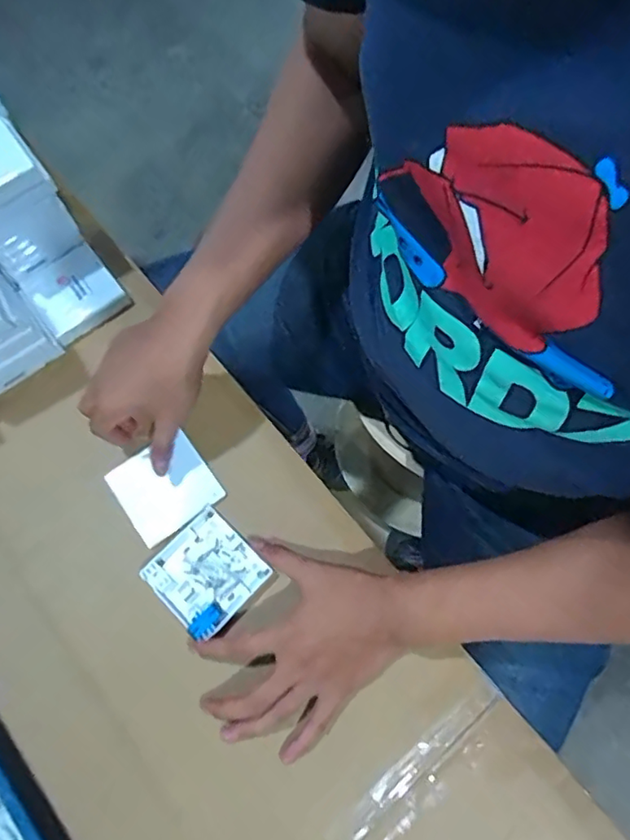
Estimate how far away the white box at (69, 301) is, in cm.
60.7
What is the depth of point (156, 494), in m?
0.534
